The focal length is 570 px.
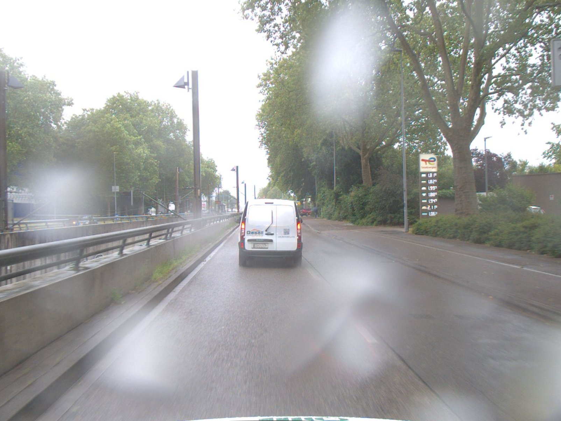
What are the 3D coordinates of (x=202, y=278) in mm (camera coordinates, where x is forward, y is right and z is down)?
(12784, -1764, 1468)

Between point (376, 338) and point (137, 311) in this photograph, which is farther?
point (137, 311)

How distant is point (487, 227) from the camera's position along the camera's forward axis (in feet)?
70.9

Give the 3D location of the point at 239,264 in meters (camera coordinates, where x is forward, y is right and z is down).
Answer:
(14.55, -1.05, 1.33)

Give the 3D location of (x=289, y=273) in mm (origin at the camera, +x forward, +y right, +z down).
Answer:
(14468, 236, 1530)

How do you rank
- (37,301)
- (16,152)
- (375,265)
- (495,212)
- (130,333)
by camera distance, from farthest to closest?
(16,152) → (495,212) → (375,265) → (130,333) → (37,301)

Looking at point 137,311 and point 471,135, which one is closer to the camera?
point 137,311

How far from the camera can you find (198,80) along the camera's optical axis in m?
22.9

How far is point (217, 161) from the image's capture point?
1457cm

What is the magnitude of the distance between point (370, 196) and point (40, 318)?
4286 centimetres

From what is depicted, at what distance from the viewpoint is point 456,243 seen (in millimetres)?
22328

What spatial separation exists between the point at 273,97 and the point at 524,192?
22305mm

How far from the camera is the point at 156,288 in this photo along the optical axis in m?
9.92

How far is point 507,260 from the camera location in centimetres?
1536

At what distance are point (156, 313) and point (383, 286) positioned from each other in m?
5.09

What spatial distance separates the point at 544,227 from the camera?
1748 cm

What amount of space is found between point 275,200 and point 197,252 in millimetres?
3895

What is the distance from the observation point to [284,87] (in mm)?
46324

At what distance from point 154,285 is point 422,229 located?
70.2 feet

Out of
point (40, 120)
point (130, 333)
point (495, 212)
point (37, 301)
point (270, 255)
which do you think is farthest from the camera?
point (40, 120)

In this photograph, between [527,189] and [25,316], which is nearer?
[25,316]

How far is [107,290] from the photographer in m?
7.88

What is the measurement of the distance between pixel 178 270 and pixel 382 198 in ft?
110
